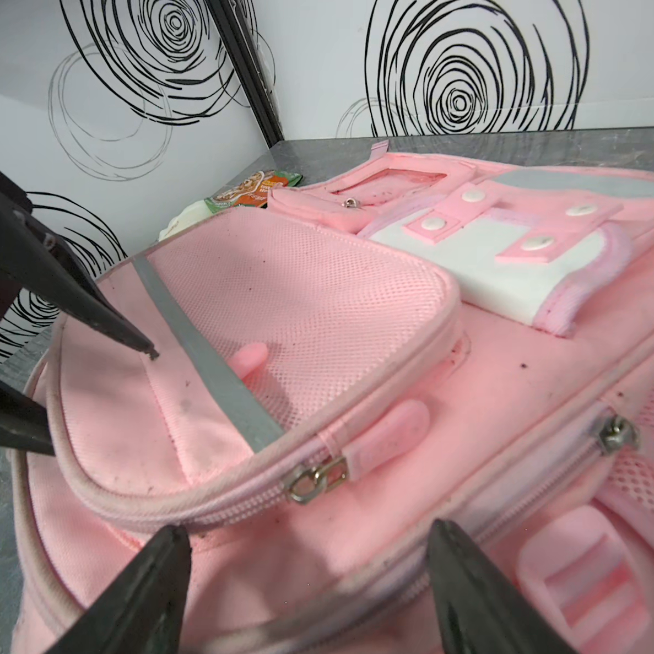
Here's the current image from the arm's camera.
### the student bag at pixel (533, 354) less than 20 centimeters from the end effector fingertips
Yes

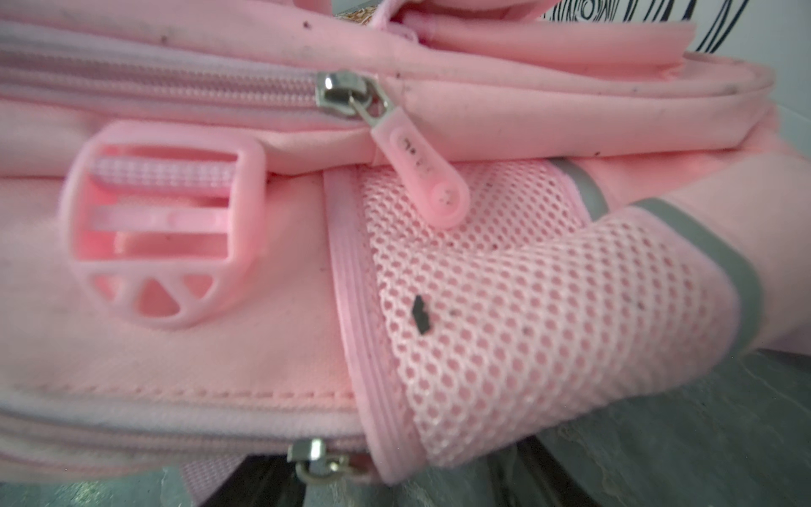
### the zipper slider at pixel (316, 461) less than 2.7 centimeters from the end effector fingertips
No

